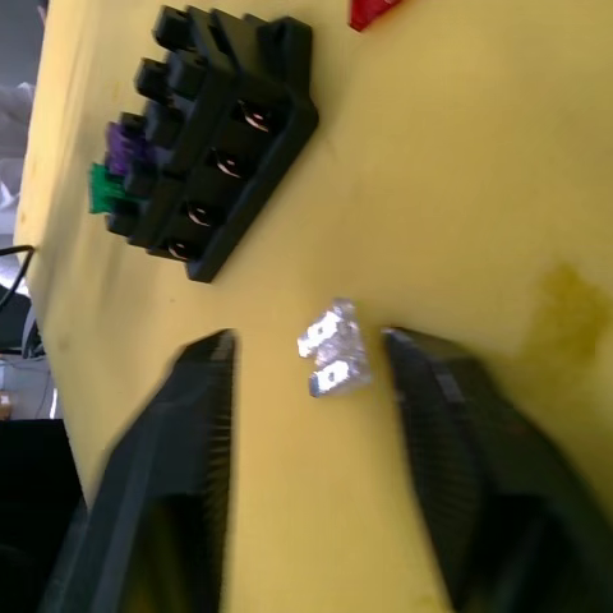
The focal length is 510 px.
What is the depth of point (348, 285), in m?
0.112
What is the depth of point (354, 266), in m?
0.111
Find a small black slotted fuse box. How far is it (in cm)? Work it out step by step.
Location: (193, 166)
Edges: (146, 105), (288, 169)
Size in pixels = √((288 - 146)² + (169 - 105)²) = 156 px
Physical size ≈ 4.0 cm
Distance from the camera = focal length × physical size / size in pixels = 510 × 4.0 / 156 = 13.1 cm
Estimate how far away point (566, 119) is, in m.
0.076
